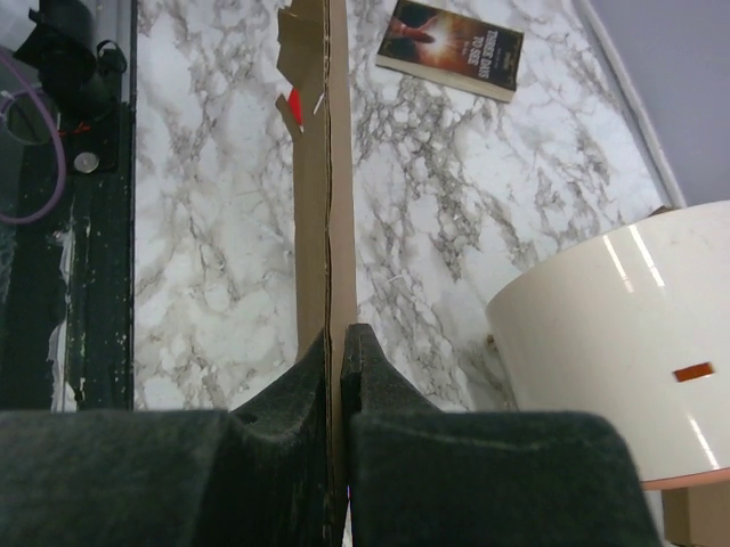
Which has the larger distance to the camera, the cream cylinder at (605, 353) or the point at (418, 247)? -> point at (418, 247)
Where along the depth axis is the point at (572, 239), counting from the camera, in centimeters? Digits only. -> 59.0
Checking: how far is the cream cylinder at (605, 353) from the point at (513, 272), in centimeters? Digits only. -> 26.2
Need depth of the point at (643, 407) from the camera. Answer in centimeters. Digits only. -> 29.0
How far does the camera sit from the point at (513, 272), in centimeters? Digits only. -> 56.5
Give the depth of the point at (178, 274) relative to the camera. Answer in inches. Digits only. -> 20.6
